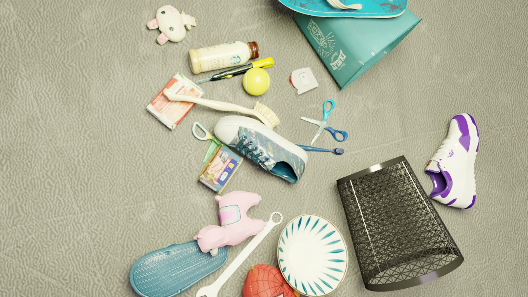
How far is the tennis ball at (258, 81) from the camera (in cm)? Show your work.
Opposite edges: (256, 67), (256, 96)
Actual size parallel to the image plane ~ 6.6 cm
Size in the image = 96 - 67 = 29 px
Focal length ~ 380 px
Depth = focal length * actual size / size in the image = 380 * 6.6 / 29 = 86.5 cm
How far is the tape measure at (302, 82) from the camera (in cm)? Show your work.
Opposite edges: (291, 85), (314, 75)
Actual size parallel to the image plane ~ 6.1 cm
Size in the image = sqrt((314 - 291)**2 + (85 - 75)**2) = 25 px
Depth = focal length * actual size / size in the image = 380 * 6.1 / 25 = 92.7 cm
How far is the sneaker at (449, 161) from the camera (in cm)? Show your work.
Opposite edges: (462, 113), (455, 207)
Actual size parallel to the image plane ~ 24.2 cm
Size in the image = sqrt((462 - 455)**2 + (207 - 113)**2) = 94 px
Depth = focal length * actual size / size in the image = 380 * 24.2 / 94 = 97.8 cm
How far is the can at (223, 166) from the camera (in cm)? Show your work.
Opposite edges: (231, 150), (207, 186)
Actual size parallel to the image plane ~ 9.7 cm
Size in the image = sqrt((231 - 207)**2 + (186 - 150)**2) = 43 px
Depth = focal length * actual size / size in the image = 380 * 9.7 / 43 = 85.7 cm
